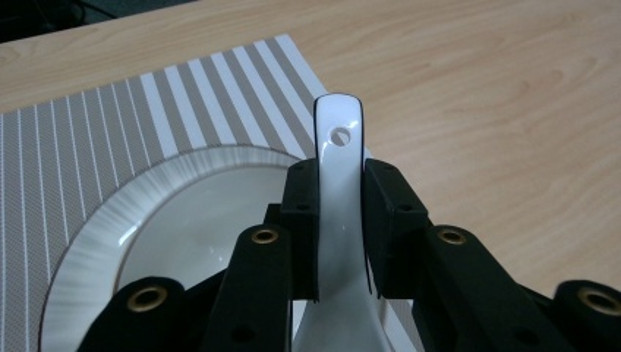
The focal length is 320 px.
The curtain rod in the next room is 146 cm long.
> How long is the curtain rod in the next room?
The curtain rod in the next room is 146 cm long.
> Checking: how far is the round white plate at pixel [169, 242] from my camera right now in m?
approximately 0.209 m
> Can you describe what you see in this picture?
Black gripper fingers are holding a white utensil handle with a hole near its end, above a white plate on a grey and white striped placemat on a wooden table.
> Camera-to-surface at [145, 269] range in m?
approximately 0.201 m
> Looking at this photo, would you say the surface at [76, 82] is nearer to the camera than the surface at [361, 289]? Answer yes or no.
no
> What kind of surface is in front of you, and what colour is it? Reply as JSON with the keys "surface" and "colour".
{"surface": "wood-grain tabletop", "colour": "light brown"}
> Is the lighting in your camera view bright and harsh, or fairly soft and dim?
The lighting is fairly soft and a little dim.
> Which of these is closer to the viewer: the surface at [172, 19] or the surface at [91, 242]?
the surface at [91, 242]
